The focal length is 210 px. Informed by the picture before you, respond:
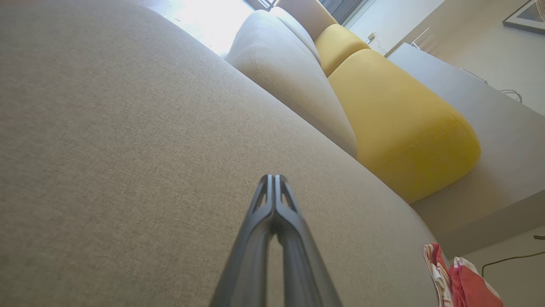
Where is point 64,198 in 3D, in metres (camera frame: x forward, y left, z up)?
(0.122, 0.127, -0.031)

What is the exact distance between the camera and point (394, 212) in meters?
0.464

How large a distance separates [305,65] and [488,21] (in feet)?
5.226

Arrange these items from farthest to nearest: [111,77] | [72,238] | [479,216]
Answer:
[479,216] → [111,77] → [72,238]

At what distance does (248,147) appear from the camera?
260mm

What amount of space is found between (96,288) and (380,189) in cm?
53.6

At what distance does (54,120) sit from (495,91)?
138.4 cm

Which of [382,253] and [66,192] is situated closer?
[66,192]

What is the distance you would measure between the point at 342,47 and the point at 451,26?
2.892 feet

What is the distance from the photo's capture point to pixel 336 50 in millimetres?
1626

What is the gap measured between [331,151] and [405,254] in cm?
23.0

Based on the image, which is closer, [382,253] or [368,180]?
[382,253]

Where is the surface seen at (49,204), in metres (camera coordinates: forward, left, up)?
(0.116, 0.130, -0.033)

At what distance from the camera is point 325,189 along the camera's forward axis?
316 millimetres

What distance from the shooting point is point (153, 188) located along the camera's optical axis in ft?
0.524

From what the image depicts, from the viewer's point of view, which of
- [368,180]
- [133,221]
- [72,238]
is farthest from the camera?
[368,180]

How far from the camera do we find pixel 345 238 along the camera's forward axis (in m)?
0.275

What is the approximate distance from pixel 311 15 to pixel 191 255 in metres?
2.617

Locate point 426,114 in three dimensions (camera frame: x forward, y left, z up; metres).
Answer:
(0.738, -0.560, 0.124)

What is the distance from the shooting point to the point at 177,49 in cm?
31.1

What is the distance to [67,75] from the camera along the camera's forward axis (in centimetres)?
17.4

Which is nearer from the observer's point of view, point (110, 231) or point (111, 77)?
point (110, 231)

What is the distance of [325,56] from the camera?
1.723 metres
